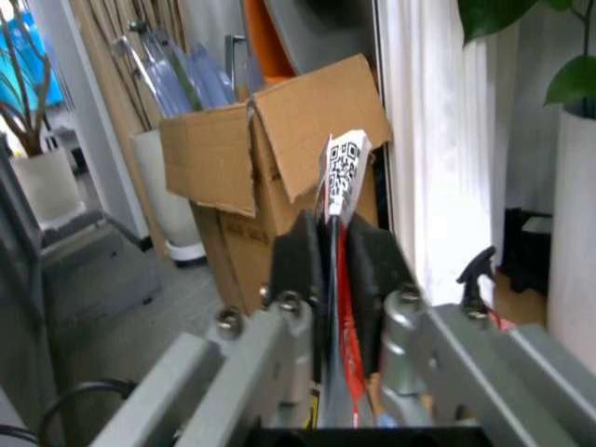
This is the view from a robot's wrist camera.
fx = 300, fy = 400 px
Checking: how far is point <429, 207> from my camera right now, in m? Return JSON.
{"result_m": 0.692}
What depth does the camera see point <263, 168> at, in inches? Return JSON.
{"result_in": 23.8}
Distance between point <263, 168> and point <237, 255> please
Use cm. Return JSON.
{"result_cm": 28.3}
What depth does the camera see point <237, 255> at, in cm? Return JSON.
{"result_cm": 82.6}
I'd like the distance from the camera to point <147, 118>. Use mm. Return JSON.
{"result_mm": 1344}
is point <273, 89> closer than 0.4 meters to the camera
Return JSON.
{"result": false}
